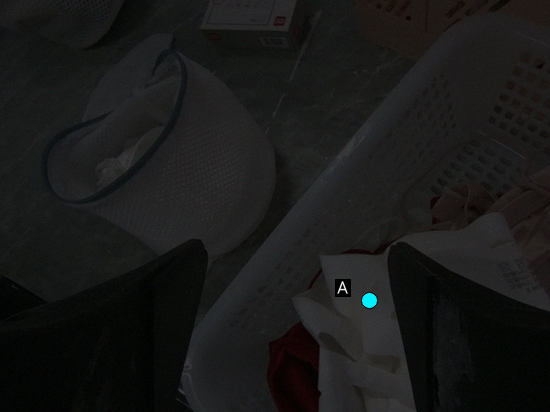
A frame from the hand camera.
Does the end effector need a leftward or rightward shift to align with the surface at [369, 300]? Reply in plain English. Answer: Right, that's it.
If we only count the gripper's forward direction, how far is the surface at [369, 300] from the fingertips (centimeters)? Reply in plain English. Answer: About 2.6 cm along the axis.
